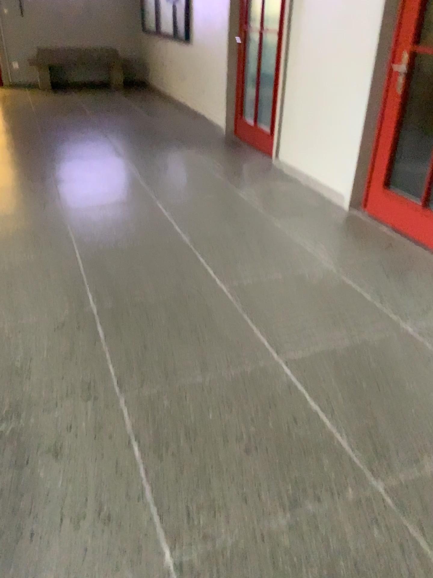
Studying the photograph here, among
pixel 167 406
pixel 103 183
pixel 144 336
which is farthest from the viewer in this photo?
pixel 103 183

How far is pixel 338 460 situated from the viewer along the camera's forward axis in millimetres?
1604

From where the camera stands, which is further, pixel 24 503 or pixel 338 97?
pixel 338 97

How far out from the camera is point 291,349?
211cm

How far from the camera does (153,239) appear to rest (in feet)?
10.0

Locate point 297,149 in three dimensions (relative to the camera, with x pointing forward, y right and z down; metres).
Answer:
(4.16, 0.71, -1.16)

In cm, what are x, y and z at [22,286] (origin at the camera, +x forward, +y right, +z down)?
(253, -102, 2)

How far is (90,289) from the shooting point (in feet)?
8.27

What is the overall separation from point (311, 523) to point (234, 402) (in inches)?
21.2

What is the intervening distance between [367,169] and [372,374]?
1928 mm

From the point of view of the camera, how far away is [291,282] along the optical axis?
2627mm

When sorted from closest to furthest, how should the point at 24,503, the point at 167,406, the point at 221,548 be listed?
the point at 221,548, the point at 24,503, the point at 167,406

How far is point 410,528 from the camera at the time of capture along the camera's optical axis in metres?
1.39

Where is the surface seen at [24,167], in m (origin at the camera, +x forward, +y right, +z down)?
(4.33, -1.73, -1.05)

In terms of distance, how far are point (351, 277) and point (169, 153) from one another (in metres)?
2.75

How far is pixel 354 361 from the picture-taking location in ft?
6.72

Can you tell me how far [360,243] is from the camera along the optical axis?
308cm

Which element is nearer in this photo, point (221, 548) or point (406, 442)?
point (221, 548)

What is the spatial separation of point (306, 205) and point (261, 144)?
1.53 metres

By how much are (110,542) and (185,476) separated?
0.96 feet

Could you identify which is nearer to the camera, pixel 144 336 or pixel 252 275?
pixel 144 336

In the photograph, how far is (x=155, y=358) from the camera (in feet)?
6.68

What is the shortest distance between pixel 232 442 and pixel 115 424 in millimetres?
426
